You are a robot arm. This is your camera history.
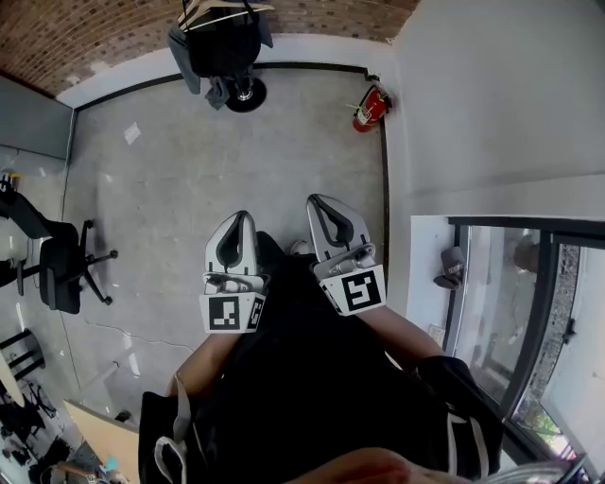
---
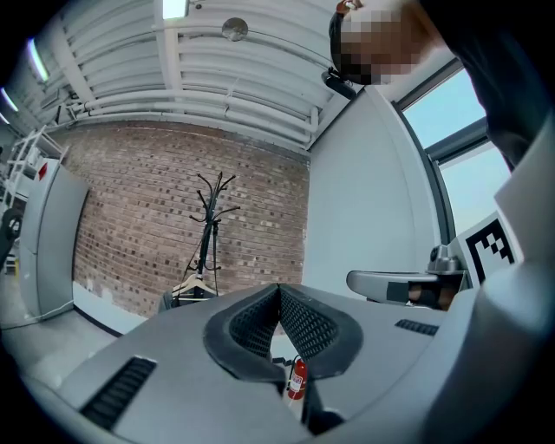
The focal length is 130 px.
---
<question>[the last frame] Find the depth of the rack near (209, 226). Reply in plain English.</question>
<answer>82.9cm, roughly.</answer>
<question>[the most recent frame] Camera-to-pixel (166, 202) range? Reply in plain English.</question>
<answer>It's 101.0cm away.</answer>
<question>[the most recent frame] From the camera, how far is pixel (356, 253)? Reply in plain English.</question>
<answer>Approximately 82.1cm.</answer>
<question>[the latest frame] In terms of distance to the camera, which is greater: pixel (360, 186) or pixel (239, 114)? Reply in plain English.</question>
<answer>Pixel (239, 114) is deeper.</answer>
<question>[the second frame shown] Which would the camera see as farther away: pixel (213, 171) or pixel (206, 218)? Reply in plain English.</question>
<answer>Pixel (213, 171).</answer>
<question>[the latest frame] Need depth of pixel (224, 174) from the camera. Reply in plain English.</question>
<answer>Roughly 125.2cm from the viewpoint.</answer>
